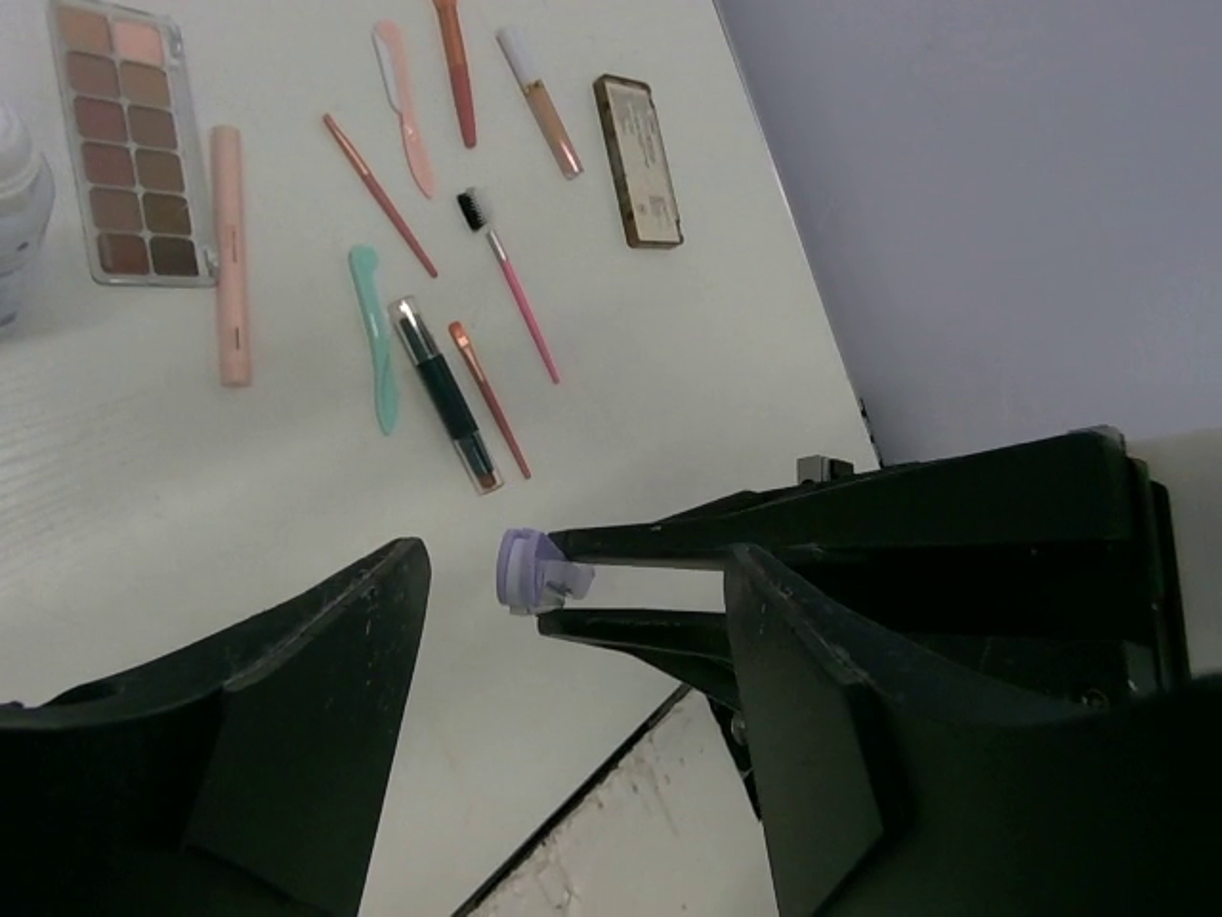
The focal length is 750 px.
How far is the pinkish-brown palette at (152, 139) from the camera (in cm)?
32.2
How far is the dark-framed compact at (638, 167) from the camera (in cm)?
55.8
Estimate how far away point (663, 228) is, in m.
0.569
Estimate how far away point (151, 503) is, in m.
0.334
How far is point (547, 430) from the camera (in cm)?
48.5
